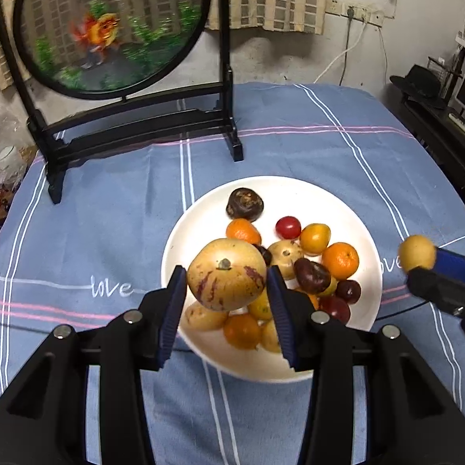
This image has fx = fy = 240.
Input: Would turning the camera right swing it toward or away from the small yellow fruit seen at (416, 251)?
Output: toward
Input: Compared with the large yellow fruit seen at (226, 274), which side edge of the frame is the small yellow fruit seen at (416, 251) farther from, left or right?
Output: left
